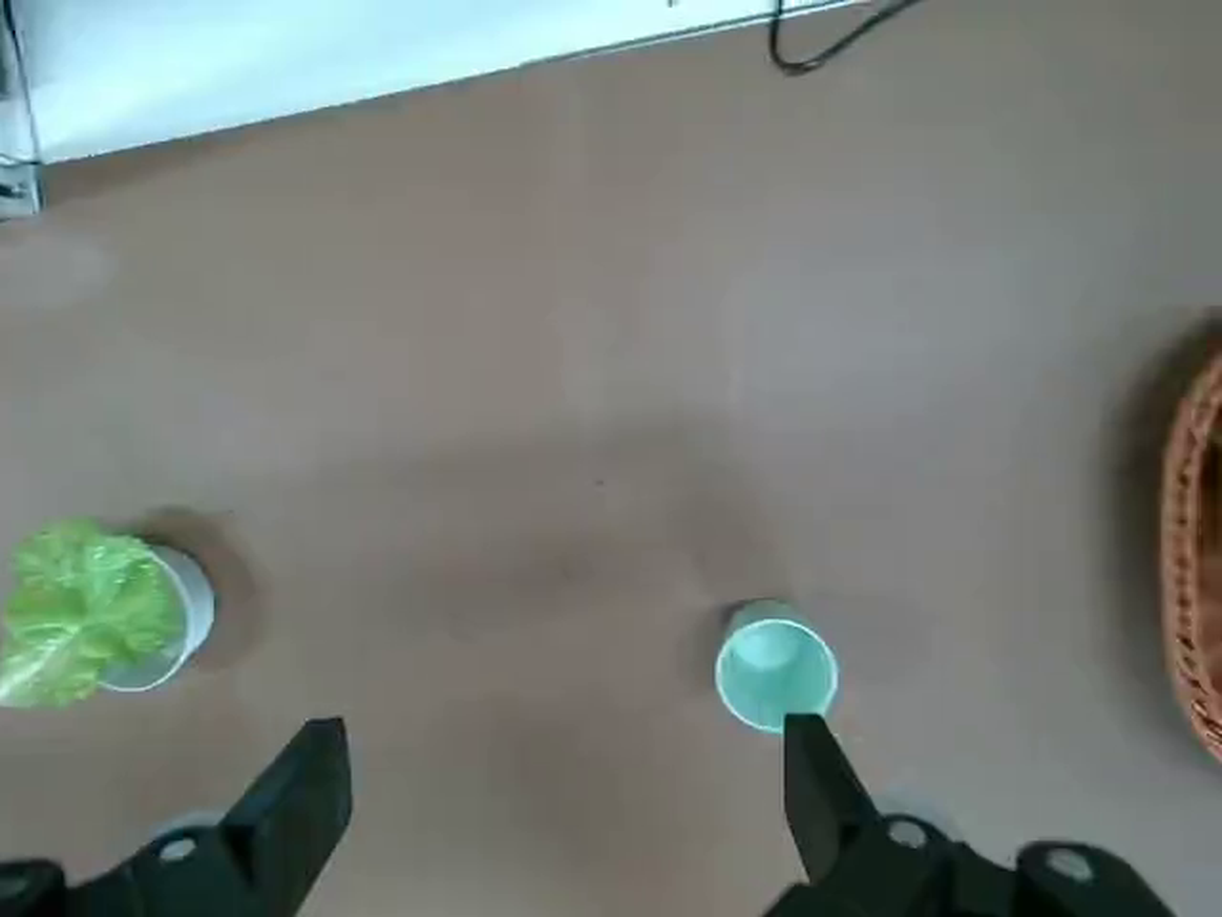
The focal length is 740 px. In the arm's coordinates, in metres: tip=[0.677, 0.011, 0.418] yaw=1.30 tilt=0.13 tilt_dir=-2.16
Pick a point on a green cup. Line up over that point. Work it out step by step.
Green cup: at (778, 669)
Going straight down, the gripper lands at: (672, 491)
Error right in the image: about 0.079 m
Error up in the image: about -0.134 m
Image right, in the arm's axes = (cos(yaw), sin(yaw)) = (cos(1.30), sin(1.30)) = (0.267, 0.964)
Image up, in the arm's axes = (-sin(yaw), cos(yaw)) = (-0.964, 0.267)
Move = error right * image right + error up * image up = 0.079 * (0.267, 0.964) + (-0.134) * (-0.964, 0.267) = (0.150, 0.040) m
New position = tip + move = (0.677, 0.011) + (0.150, 0.040) = (0.827, 0.051) m
Length of the move = sqrt(0.150^2 + 0.040^2) = 0.155 m
Lined up already (within 0.02 m)? 0.155 >= 0.02, so no
